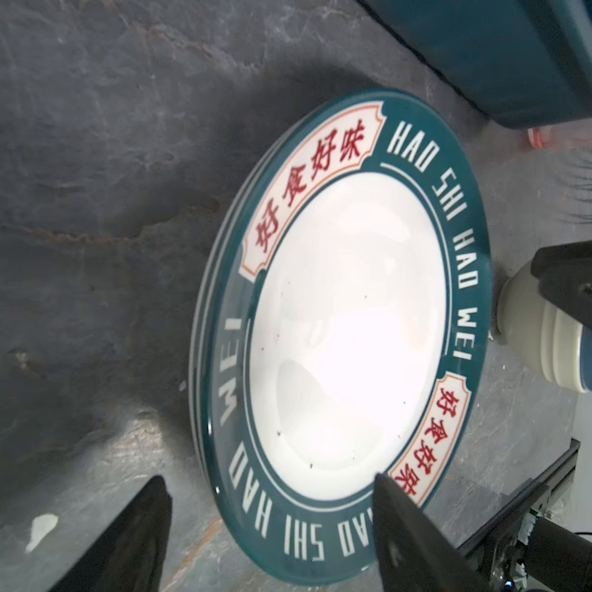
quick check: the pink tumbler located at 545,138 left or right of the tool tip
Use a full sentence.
The lateral correction needed for the pink tumbler located at 545,138 is to the right.

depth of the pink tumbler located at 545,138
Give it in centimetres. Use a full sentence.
Along the camera's viewing axis, the pink tumbler located at 545,138 is 29.2 centimetres out.

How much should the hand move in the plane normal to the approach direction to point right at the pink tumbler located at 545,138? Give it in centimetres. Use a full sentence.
Aligning the claw with the pink tumbler located at 545,138 in the gripper frame takes 24.5 centimetres to the right and 7.7 centimetres up.

